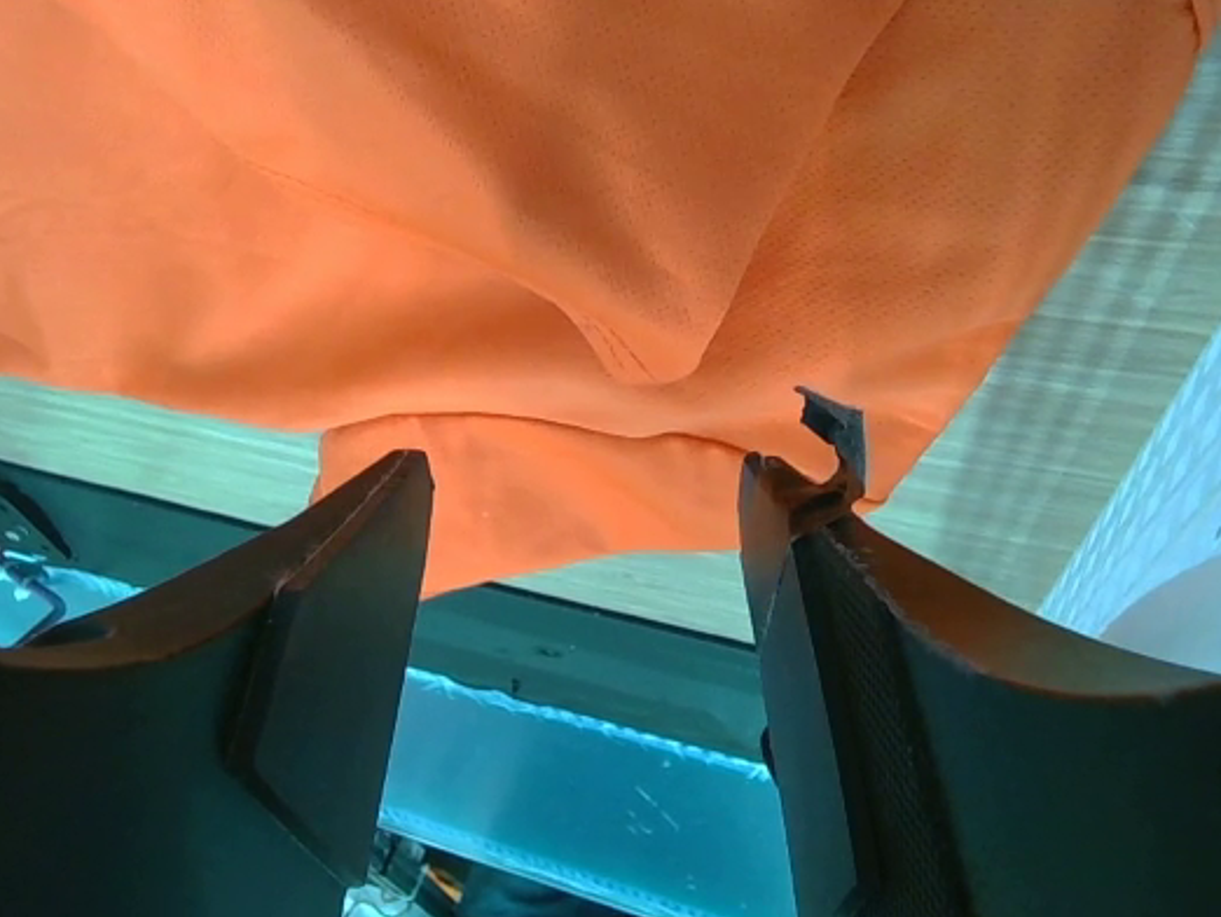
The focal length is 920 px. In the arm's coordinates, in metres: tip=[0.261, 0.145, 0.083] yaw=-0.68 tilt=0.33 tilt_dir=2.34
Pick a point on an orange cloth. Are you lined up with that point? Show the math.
Orange cloth: at (508, 139)
Going straight down, the gripper lands at: (650, 308)
Offset right in the picture ≈ -0.029 m
Offset up in the picture ≈ 0.028 m
Picture right, in the arm's axes = (cos(yaw), sin(yaw)) = (cos(-0.68), sin(-0.68)) = (0.778, -0.629)
Picture up, in the arm's axes = (-sin(yaw), cos(yaw)) = (0.629, 0.778)
Move = offset right × picture right + offset up × picture up = -0.029 × (0.778, -0.629) + 0.028 × (0.629, 0.778) = (-0.005, 0.040) m
Goal = tip + move = (0.261, 0.145) + (-0.005, 0.040) = (0.256, 0.185) m
Distance to move = √((-0.005)² + 0.040²) = 0.040 m
Lined up (within 0.02 m)? 0.040 ≥ 0.02, so no
